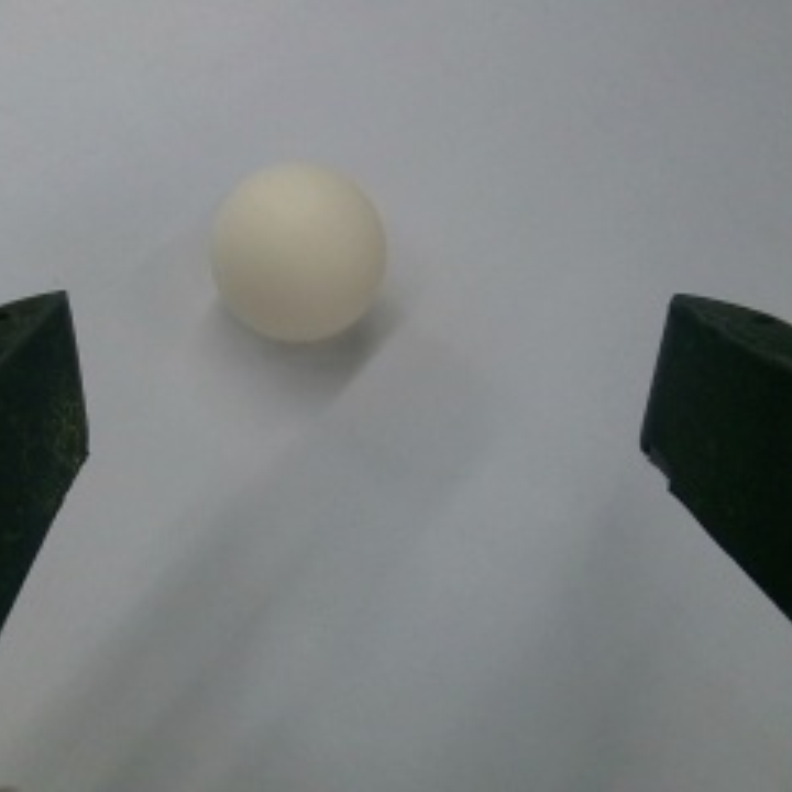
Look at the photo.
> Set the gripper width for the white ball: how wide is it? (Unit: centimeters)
About 3.7 cm.
